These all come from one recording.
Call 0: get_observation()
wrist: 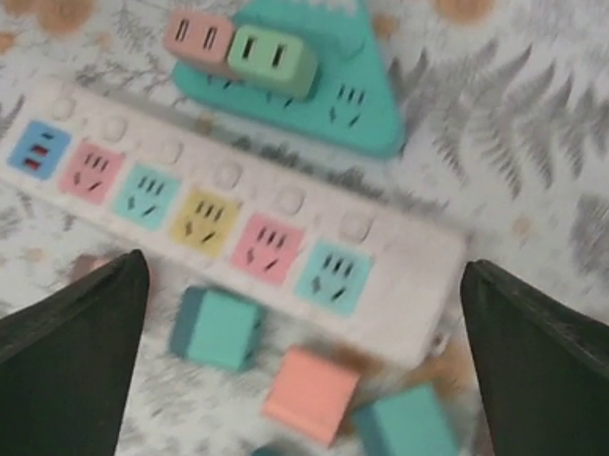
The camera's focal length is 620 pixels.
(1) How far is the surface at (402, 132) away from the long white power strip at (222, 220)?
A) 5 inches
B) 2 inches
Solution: A) 5 inches
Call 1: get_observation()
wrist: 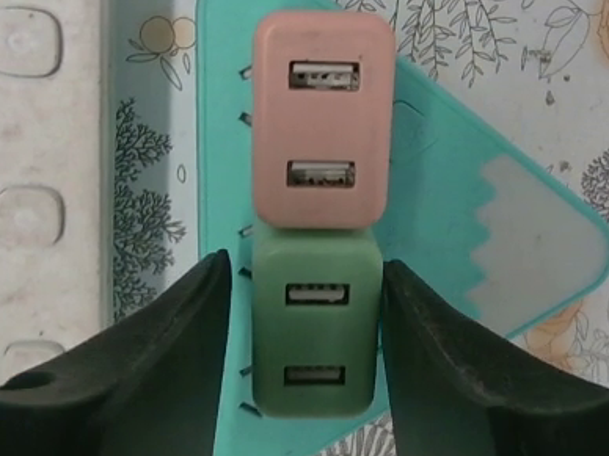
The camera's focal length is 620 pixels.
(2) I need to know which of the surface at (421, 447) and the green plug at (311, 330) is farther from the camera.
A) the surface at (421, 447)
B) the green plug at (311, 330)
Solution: B) the green plug at (311, 330)
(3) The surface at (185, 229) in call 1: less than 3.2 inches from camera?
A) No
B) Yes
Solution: A) No
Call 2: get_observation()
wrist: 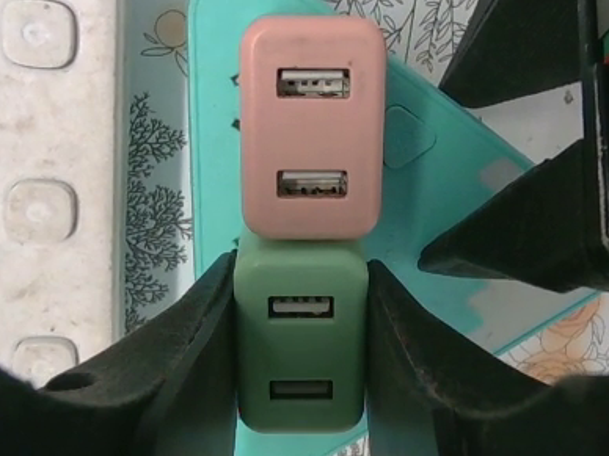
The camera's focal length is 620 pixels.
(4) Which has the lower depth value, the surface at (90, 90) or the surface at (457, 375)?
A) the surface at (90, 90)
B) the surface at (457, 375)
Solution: B) the surface at (457, 375)
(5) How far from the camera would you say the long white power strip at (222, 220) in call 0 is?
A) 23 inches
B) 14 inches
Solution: B) 14 inches
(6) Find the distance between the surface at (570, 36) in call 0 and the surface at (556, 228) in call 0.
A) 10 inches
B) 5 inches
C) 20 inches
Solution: B) 5 inches
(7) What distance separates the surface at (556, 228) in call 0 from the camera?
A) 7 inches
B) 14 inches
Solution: B) 14 inches
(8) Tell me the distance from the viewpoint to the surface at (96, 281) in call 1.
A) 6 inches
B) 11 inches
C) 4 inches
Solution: A) 6 inches
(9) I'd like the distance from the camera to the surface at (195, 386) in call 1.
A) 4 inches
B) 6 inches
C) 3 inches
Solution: A) 4 inches
